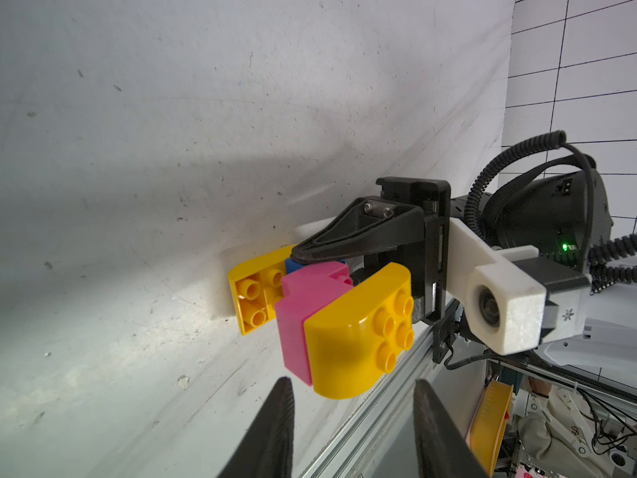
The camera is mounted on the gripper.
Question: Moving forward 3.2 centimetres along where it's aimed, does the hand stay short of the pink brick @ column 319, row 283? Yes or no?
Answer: yes

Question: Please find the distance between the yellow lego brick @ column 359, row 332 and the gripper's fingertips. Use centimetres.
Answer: roughly 1.9 centimetres

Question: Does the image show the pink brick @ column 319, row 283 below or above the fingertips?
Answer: above

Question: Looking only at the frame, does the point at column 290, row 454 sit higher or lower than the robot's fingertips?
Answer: lower

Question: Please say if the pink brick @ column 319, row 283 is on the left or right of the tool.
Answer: left

